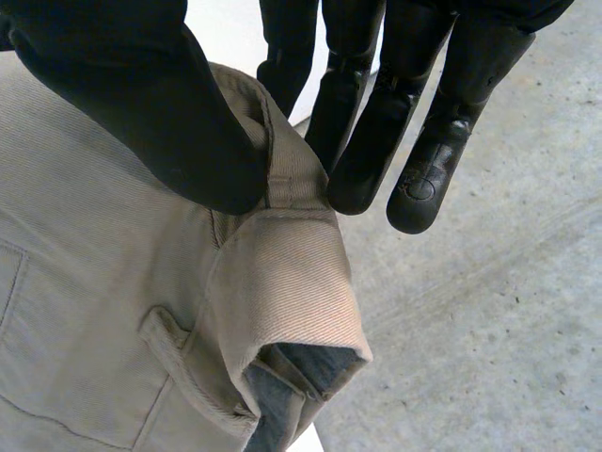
<question>Measure the straight-line distance from point (x=465, y=152) to point (x=483, y=300).
Options: 17.6 cm | 9.8 cm | 56.8 cm | 31.7 cm</question>
<answer>31.7 cm</answer>
<question>Measure the straight-line distance from point (x=466, y=349) to point (x=555, y=250).
Options: 47.7 cm | 23.4 cm</question>
<answer>23.4 cm</answer>
<question>Measure the straight-line distance from point (x=527, y=402) to point (x=525, y=328).
Options: 7.9 cm | 11.4 cm</question>
<answer>11.4 cm</answer>
<question>How far away from the viewer does point (x=465, y=152) sit?
Options: 179.8 cm | 118.6 cm | 78.2 cm | 51.6 cm</question>
<answer>78.2 cm</answer>
<question>Check whether the distance from the camera to point (x=525, y=328) is below 30 cm.
Options: No | Yes</question>
<answer>No</answer>
<question>How far is point (x=483, y=300) from where the picture was taken?
Options: 65.3 cm | 38.9 cm</question>
<answer>65.3 cm</answer>
<question>Which is at a greater distance from the camera, point (x=555, y=250) or point (x=563, y=76)?
Options: point (x=563, y=76) | point (x=555, y=250)</question>
<answer>point (x=563, y=76)</answer>
